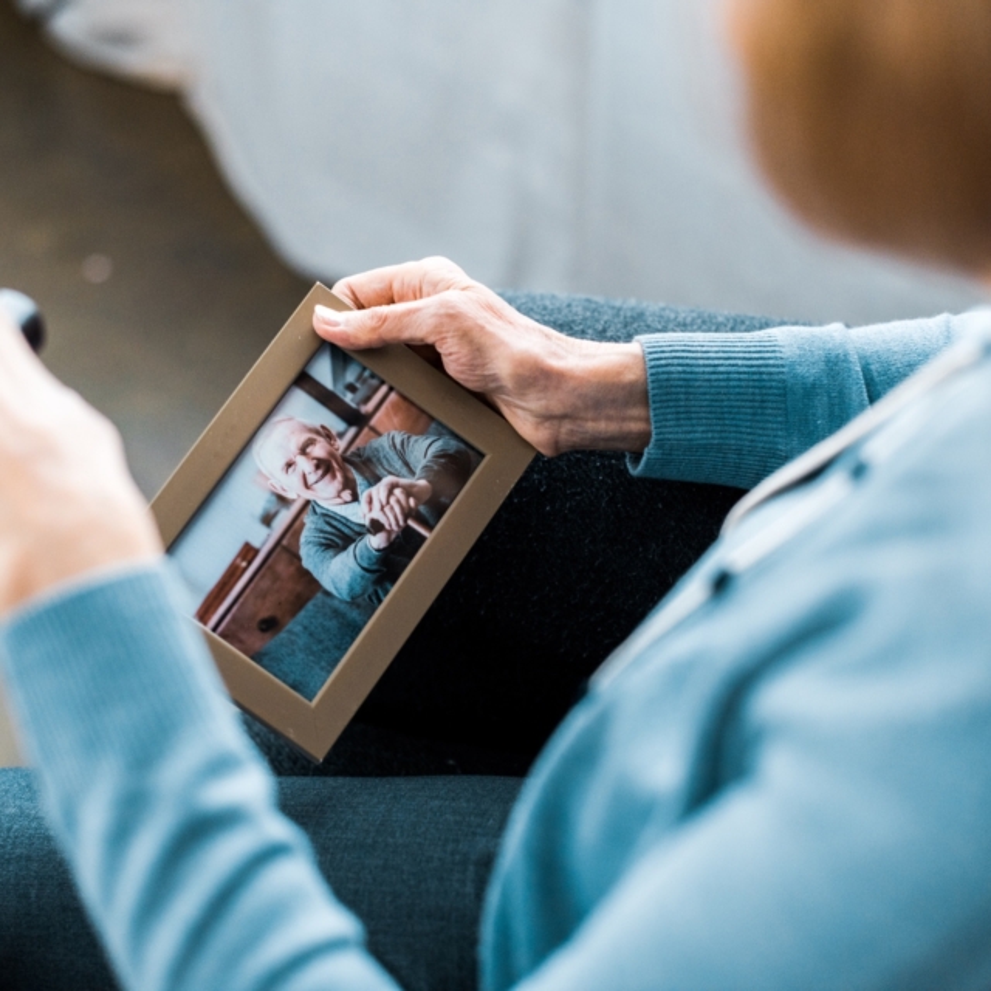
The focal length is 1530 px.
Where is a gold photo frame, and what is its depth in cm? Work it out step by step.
Pixel: (408, 586)
Opposite edges: (282, 734), (389, 349)
Size in the image = sqrt((389 - 282)^2 + (734 - 349)^2) = 400 px
Real size ≈ 19.4 cm
Distance = focal length * real size / size in the image = 1530 * 19.4 / 400 = 74.2 cm
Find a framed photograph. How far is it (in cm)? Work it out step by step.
Pixel: (329, 521)
Opposite edges: (250, 711), (403, 349)
Size in the image = sqrt((403 - 250)^2 + (711 - 349)^2) = 393 px
Real size ≈ 19.1 cm
Distance = focal length * real size / size in the image = 1530 * 19.1 / 393 = 74.4 cm
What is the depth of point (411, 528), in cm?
74.4
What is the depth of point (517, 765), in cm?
80.3
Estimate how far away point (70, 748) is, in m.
0.539
